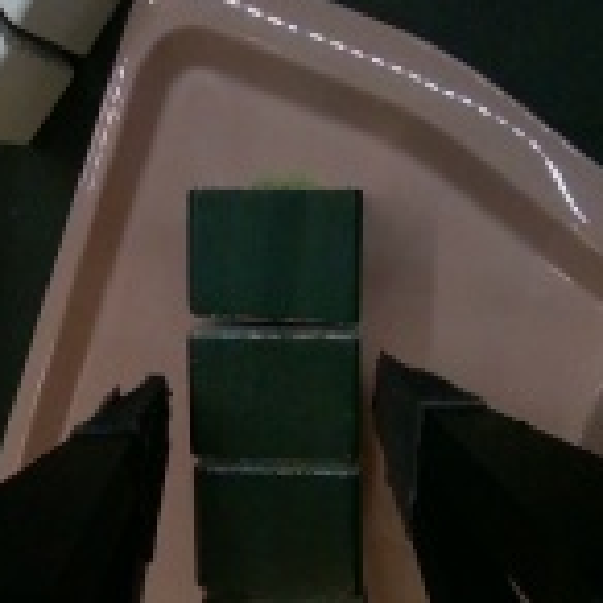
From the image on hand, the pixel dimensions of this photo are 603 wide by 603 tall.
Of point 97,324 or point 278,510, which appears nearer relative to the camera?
point 278,510

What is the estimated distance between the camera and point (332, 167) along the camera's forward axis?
0.582 feet

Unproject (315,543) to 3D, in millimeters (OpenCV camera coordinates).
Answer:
(3, 37, 131)

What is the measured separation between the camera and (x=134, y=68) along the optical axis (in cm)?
16.5

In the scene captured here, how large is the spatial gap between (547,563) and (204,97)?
0.423 ft

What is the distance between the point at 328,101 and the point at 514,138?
4.7cm

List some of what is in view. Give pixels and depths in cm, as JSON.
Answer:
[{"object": "green sushi roll", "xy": [287, 530], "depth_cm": 13.1}, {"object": "big pink plate", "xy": [534, 373], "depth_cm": 17.8}]

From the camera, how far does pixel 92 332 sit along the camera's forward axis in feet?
0.597

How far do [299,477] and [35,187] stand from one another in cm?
10.5

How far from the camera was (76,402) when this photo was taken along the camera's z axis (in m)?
0.184

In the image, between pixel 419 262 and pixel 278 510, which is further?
pixel 419 262

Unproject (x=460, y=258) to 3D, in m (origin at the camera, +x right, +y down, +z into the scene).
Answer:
(0.042, -0.009, 0.177)

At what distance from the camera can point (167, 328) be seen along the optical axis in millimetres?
182

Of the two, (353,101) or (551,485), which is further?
(353,101)

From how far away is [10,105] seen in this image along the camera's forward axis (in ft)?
0.492

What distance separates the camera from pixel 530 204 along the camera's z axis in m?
0.170

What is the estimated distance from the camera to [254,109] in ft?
0.580

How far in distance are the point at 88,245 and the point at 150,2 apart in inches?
1.99
